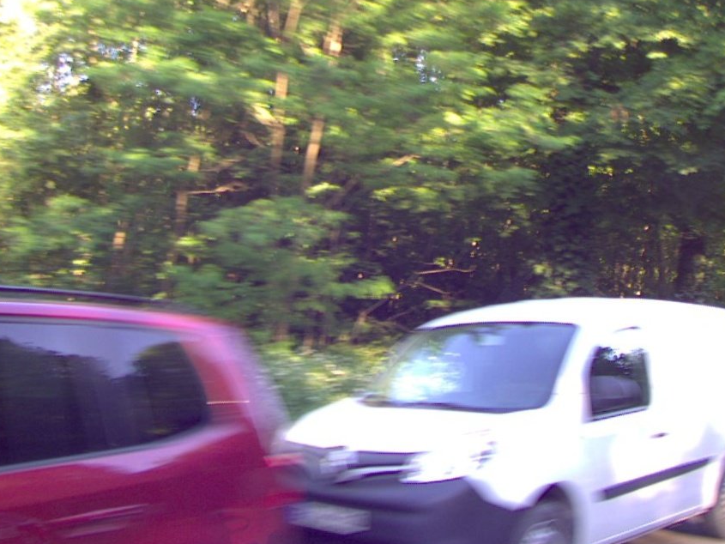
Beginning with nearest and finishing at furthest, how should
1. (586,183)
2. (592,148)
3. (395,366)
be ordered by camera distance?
(395,366) → (592,148) → (586,183)

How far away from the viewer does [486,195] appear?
17548 mm

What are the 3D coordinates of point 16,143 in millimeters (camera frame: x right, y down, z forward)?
(-8327, -2958, 20206)

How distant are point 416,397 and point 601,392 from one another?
110 centimetres

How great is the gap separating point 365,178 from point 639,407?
9570 millimetres

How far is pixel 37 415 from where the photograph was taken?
2717 mm

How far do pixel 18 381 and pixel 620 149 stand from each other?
14.0 meters

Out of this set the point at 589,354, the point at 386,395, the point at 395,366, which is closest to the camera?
the point at 589,354

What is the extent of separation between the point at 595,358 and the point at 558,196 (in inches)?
483

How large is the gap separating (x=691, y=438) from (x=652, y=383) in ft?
1.55

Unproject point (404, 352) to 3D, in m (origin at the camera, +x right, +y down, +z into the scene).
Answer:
(0.30, 0.57, 6.20)

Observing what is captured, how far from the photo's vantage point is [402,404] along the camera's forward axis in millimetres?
5476

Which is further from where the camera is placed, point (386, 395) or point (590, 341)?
point (386, 395)

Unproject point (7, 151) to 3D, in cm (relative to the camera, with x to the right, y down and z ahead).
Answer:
(-805, -262, 1903)

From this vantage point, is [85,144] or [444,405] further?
[85,144]

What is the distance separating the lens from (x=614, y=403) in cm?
514

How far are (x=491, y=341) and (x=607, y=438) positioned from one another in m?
1.03

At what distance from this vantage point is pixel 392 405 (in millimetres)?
5339

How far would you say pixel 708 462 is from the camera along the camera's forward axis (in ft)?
20.4

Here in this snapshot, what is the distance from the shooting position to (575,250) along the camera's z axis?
59.1 ft

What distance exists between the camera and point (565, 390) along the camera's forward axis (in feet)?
16.6

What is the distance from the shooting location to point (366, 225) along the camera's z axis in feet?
81.1

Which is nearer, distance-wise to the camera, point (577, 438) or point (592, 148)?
point (577, 438)
